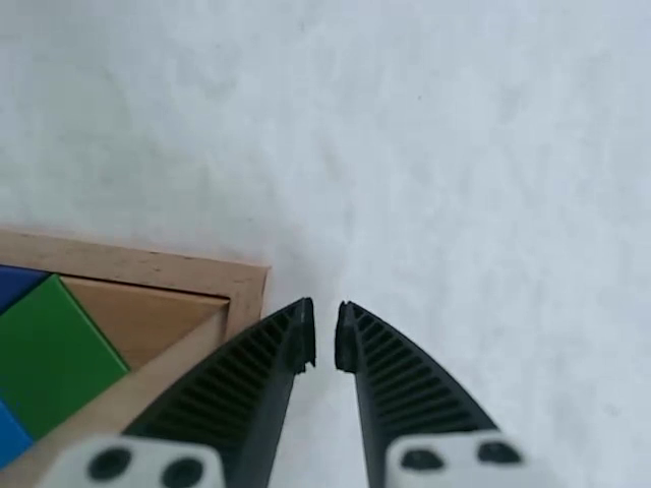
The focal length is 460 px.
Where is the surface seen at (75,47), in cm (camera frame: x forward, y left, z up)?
(13.8, 7.8, 5.9)

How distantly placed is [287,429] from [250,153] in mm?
89

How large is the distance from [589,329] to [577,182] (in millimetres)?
47

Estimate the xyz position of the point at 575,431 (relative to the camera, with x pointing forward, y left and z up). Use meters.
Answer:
(0.149, -0.078, -0.061)

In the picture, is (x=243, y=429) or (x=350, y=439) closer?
(x=243, y=429)

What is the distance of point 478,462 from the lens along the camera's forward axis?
7.3 cm

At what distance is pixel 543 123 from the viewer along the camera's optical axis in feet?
0.46

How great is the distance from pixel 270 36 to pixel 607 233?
0.395 ft

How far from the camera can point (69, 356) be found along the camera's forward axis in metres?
0.13

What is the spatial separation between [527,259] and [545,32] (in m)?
0.07

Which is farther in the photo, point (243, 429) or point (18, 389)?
point (18, 389)

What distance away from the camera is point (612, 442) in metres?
0.15

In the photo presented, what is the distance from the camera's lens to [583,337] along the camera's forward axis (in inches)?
5.76

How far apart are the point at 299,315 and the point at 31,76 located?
0.11 m

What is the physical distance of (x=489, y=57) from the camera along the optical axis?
140mm

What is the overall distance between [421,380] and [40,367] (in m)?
0.11

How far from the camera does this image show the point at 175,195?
142mm

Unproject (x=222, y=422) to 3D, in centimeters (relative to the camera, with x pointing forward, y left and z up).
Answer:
(8.6, 2.1, -3.3)

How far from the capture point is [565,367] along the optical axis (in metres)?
0.15

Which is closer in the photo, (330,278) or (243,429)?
(243,429)

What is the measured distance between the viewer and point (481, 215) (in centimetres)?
14.3
